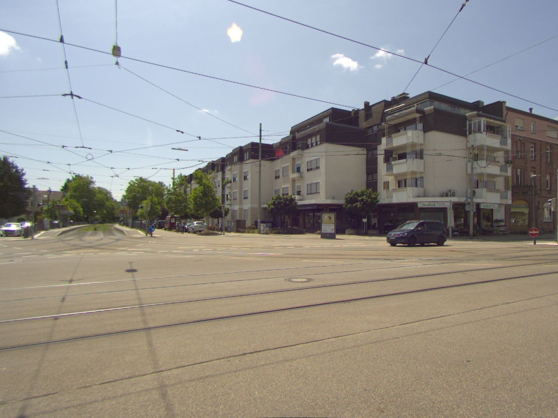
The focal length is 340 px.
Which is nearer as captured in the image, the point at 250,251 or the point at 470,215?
the point at 250,251

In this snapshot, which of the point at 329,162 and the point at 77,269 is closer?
the point at 77,269

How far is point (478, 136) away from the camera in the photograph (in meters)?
34.2

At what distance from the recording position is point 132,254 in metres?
12.8

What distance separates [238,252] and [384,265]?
6.49m

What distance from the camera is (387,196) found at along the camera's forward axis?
35891 mm

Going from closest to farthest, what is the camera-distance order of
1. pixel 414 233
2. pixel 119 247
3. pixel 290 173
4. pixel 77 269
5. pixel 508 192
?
pixel 77 269, pixel 119 247, pixel 414 233, pixel 508 192, pixel 290 173

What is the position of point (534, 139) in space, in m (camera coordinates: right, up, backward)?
(32.40, 8.54, -42.06)

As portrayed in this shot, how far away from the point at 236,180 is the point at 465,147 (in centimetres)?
3184

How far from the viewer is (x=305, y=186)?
43.0m

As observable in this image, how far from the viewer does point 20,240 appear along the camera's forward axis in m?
20.9

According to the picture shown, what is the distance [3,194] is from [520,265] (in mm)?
94759

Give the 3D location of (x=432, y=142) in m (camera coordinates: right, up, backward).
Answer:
(15.19, 6.36, -33.27)

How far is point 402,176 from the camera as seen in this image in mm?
36722

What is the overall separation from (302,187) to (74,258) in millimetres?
33785

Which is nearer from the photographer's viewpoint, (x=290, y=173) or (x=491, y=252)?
(x=491, y=252)

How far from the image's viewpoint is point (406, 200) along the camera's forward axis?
35982mm

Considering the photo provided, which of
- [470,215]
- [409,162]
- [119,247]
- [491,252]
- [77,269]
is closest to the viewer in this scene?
[77,269]

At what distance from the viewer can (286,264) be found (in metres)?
10.7

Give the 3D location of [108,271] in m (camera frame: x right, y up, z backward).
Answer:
(-4.37, -1.56, -9.09)

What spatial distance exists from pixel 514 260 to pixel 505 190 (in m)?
28.7

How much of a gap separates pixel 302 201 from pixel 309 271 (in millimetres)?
31909

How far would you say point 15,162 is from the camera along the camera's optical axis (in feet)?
265
